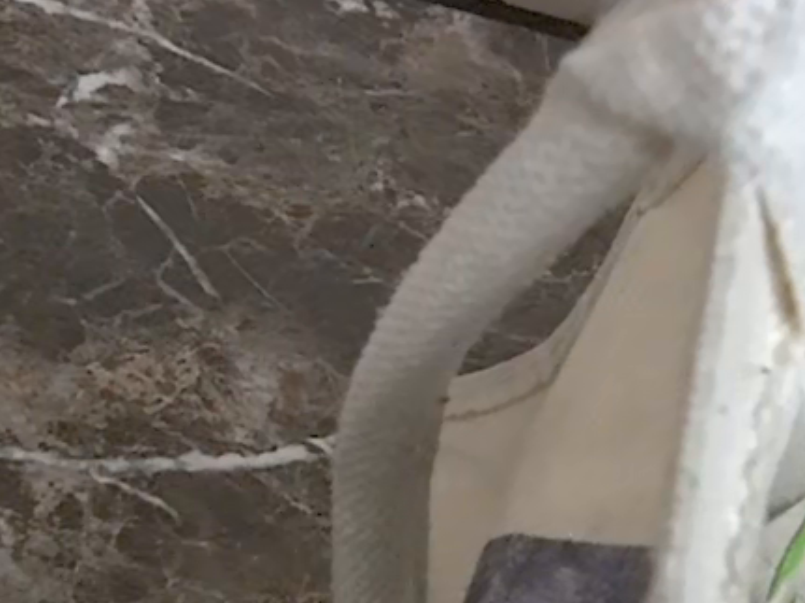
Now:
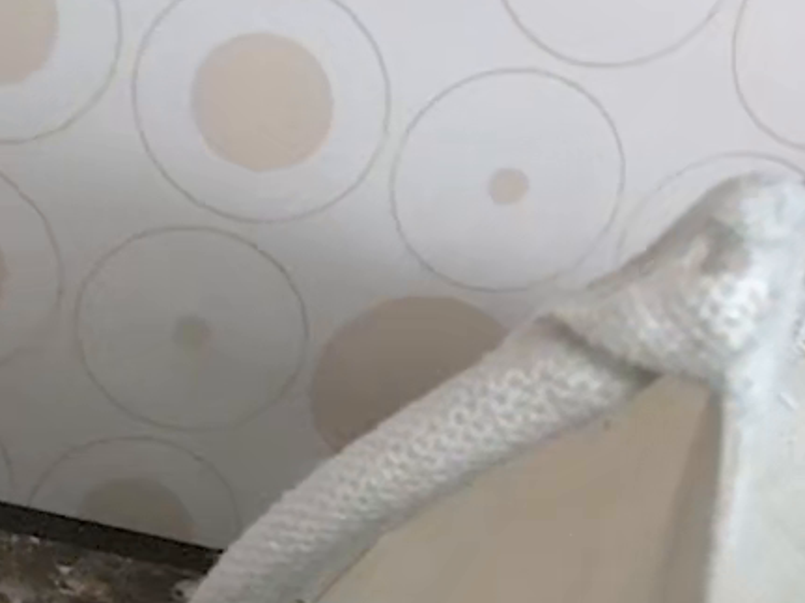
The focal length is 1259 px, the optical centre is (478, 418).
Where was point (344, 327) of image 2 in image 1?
out of view
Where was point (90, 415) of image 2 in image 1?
out of view
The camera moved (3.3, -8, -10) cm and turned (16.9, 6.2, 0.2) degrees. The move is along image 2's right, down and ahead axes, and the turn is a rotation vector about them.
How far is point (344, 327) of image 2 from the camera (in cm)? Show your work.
Match in image 1: out of view, so can't triangulate
Depth by eye ≈ 58.8 cm
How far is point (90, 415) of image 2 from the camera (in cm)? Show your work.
Match in image 1: out of view, so can't triangulate
Depth by eye ≈ 59.5 cm
